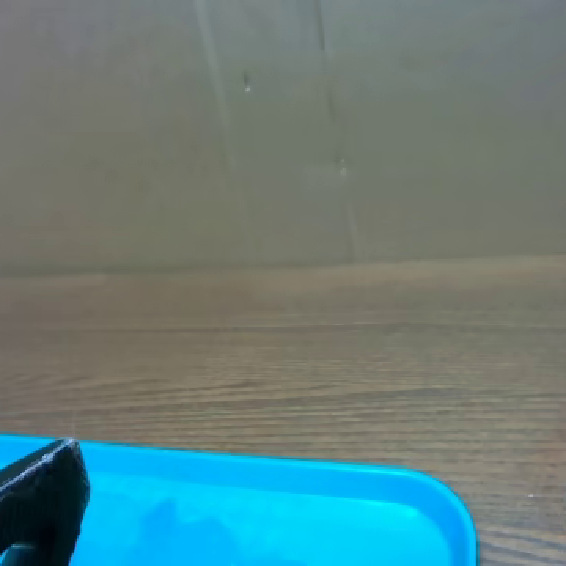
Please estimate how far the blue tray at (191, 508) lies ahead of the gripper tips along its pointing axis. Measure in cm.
16.6cm
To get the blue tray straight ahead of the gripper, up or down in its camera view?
down
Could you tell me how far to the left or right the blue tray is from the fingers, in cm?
8.9cm left
